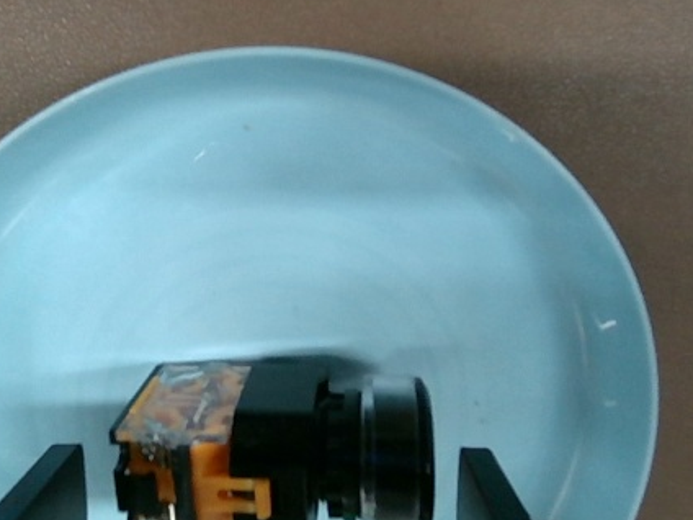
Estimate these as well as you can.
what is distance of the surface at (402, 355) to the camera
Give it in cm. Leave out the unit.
16.2
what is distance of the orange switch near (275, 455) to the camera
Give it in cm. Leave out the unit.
12.4
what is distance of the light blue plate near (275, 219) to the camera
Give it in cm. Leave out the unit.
14.9
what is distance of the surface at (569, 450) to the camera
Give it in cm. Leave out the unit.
17.1
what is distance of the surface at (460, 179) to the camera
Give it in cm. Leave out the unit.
14.8
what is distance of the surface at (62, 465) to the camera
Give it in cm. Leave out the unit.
13.6
